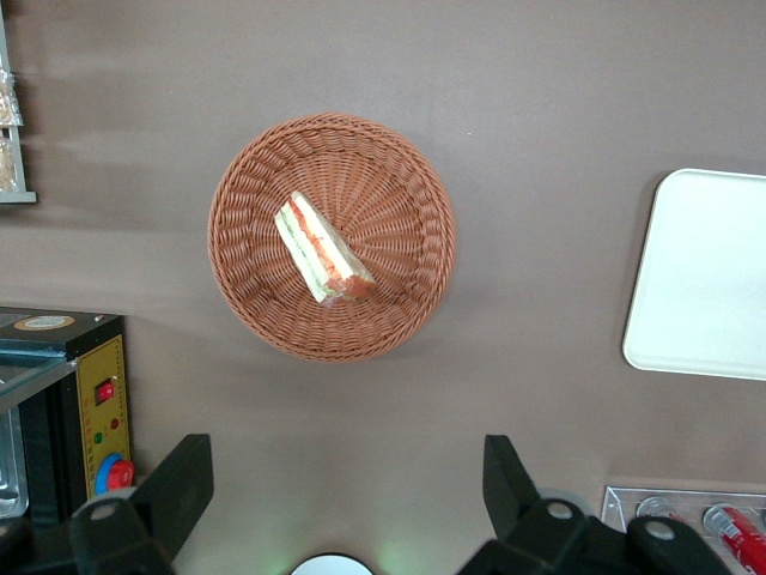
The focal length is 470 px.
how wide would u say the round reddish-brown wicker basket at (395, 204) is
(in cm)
Somewhere near 29.3 cm.
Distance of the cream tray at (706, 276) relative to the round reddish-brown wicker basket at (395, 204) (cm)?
The distance is about 41.8 cm.
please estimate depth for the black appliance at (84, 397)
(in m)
Somewhere near 0.543 m.
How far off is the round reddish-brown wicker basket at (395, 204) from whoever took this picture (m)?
I'd say 0.577 m.
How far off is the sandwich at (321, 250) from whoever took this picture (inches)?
Roughly 19.8 in.
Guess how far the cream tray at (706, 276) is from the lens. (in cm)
Close to 60.4 cm.
